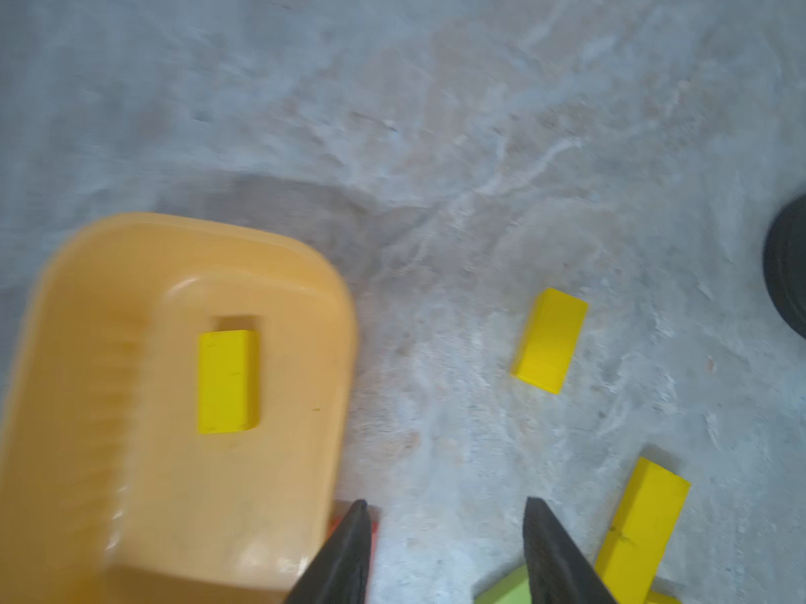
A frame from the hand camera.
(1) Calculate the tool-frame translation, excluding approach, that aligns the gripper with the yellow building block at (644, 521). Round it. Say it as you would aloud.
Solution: right by thirteen centimetres / down by twelve centimetres
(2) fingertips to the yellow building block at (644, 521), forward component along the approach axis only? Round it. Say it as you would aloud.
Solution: eight centimetres
